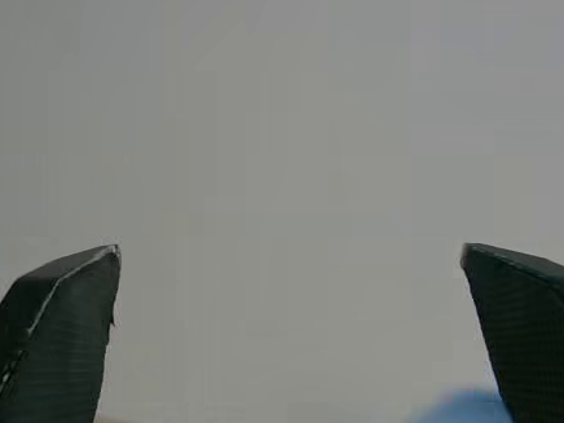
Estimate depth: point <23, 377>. It's roughly 59 mm from the lens.
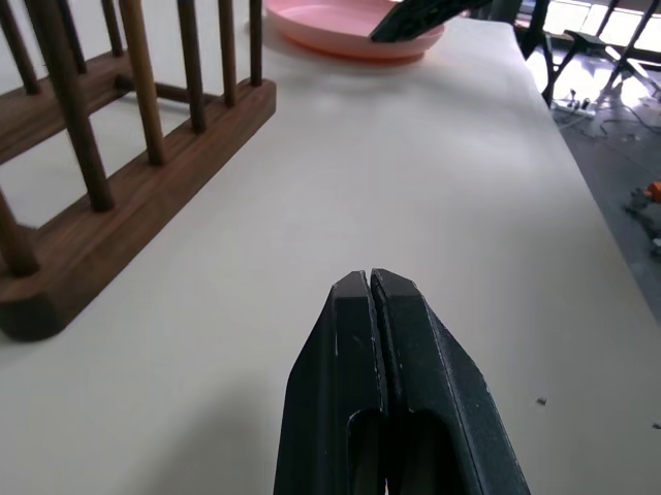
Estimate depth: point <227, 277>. It's roughly 161 mm from the lens.
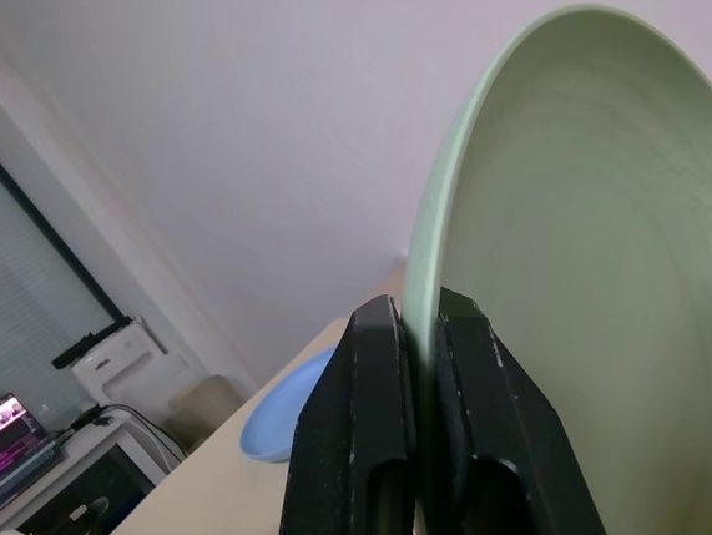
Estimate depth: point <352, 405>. It's roughly 64 mm from the lens.
